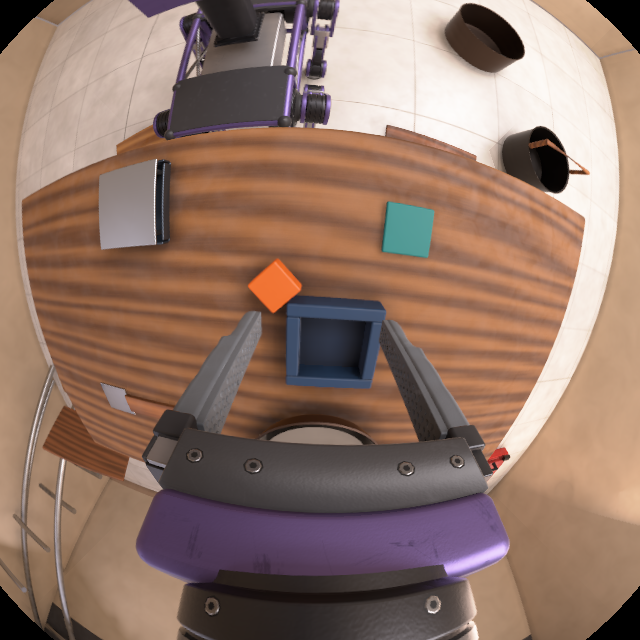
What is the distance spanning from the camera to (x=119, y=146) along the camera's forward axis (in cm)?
80.9

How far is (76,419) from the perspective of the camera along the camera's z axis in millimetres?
1169

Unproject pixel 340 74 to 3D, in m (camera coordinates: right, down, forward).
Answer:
(0.094, -1.120, 0.751)

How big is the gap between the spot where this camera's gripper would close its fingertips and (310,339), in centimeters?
20.6

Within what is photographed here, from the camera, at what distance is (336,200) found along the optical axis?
0.30 m

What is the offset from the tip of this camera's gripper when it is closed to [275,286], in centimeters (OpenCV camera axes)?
(-5.6, -4.6, 13.9)

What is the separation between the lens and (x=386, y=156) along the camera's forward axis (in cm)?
27.3

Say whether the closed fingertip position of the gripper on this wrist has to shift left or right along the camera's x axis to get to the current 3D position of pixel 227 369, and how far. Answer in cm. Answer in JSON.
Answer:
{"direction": "left", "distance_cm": 4.1}

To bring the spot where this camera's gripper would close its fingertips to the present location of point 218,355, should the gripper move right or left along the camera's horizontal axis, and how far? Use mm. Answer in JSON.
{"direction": "left", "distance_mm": 48}

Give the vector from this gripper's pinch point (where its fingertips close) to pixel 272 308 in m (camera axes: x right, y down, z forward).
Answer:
(-0.062, -0.019, 0.151)

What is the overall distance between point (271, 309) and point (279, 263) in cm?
6.0

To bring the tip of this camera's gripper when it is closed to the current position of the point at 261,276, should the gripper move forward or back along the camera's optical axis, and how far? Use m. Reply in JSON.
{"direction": "forward", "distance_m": 0.134}

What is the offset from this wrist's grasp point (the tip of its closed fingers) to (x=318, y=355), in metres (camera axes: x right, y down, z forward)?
(-0.003, 0.050, 0.215)

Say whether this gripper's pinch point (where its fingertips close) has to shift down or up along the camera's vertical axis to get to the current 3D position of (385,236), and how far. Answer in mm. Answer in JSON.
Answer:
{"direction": "up", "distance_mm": 115}

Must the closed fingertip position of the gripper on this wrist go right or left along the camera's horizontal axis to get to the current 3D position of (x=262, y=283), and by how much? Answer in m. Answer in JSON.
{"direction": "left", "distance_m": 0.073}

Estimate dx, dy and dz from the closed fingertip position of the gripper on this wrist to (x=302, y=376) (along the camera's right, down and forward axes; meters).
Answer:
(-0.027, 0.078, 0.193)

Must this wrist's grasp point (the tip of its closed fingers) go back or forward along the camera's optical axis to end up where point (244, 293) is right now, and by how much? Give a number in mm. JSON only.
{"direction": "forward", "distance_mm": 181}

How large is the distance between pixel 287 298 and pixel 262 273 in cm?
4.5

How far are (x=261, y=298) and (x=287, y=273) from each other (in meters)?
0.05

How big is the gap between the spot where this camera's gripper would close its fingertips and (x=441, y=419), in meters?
0.10
